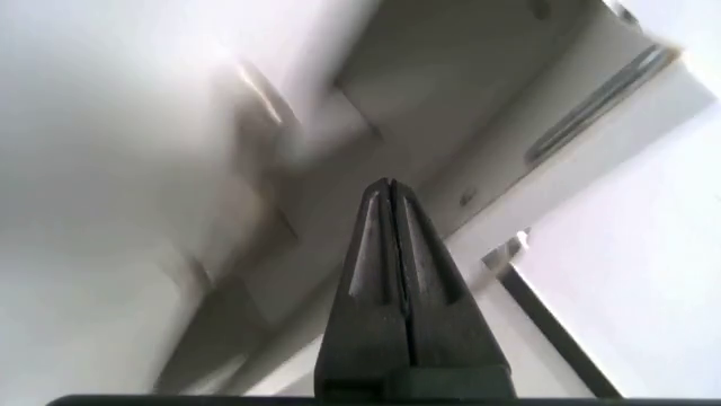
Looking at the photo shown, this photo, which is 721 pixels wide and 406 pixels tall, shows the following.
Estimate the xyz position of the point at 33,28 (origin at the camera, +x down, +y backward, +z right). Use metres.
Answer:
(-0.108, -0.218, -0.194)

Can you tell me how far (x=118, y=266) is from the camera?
9.61 inches

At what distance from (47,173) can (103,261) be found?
0.267ft

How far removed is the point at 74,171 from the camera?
26.1cm

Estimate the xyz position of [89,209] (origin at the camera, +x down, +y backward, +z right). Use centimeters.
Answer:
(0.1, -25.5, -18.8)

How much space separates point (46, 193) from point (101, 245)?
5.6 centimetres

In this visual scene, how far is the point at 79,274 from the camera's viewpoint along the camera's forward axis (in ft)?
0.740

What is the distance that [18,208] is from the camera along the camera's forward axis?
0.235 metres

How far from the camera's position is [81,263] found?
0.230 meters

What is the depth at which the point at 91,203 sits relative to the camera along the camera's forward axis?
0.258 meters

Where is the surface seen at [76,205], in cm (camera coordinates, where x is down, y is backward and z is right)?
(-0.1, -25.2, -19.5)

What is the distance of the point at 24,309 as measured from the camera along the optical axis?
20.1 centimetres

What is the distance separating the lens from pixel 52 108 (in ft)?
0.779

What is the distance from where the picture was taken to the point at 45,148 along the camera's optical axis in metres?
0.250
